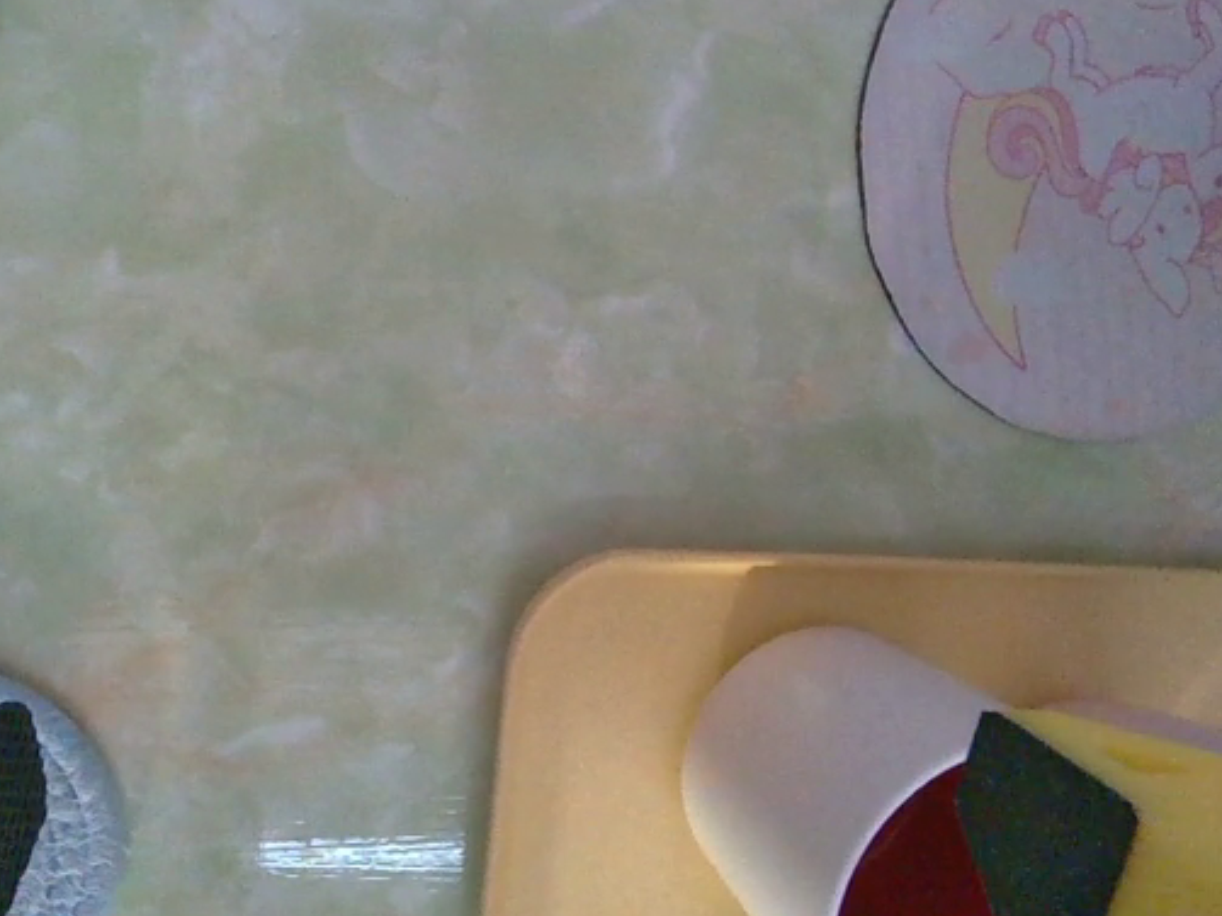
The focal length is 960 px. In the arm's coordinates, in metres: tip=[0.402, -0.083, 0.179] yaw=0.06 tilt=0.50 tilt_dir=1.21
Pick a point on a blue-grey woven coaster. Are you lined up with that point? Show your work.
Blue-grey woven coaster: at (74, 873)
Spot straight below the gripper: (365, 474)
Gap right in the image ≈ -0.076 m
Gap up in the image ≈ -0.105 m
Image right, in the arm's axes = (cos(yaw), sin(yaw)) = (cos(0.06), sin(0.06)) = (0.998, 0.060)
Image up, in the arm's axes = (-sin(yaw), cos(yaw)) = (-0.060, 0.998)
Move = gap right × image right + gap up × image up = -0.076 × (0.998, 0.060) + (-0.105) × (-0.060, 0.998) = (-0.070, -0.109) m
Target = tip + move = (0.402, -0.083) + (-0.070, -0.109) = (0.332, -0.192) m
Length of the move = √((-0.070)² + (-0.109)²) = 0.130 m
Lined up (within 0.02 m)? 0.130 ≥ 0.02, so no
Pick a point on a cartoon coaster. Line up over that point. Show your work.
Cartoon coaster: at (1060, 144)
Spot straight below the gripper: (365, 474)
Gap right in the image ≈ 0.210 m
Gap up in the image ≈ 0.097 m
Image right, in the arm's axes = (cos(yaw), sin(yaw)) = (cos(0.06), sin(0.06)) = (0.998, 0.060)
Image up, in the arm's axes = (-sin(yaw), cos(yaw)) = (-0.060, 0.998)
Move = gap right × image right + gap up × image up = 0.210 × (0.998, 0.060) + 0.097 × (-0.060, 0.998) = (0.204, 0.109) m
Target = tip + move = (0.402, -0.083) + (0.204, 0.109) = (0.606, 0.026) m
Length of the move = √(0.204² + 0.109²) = 0.231 m
Lined up already (within 0.02 m)? 0.231 ≥ 0.02, so no
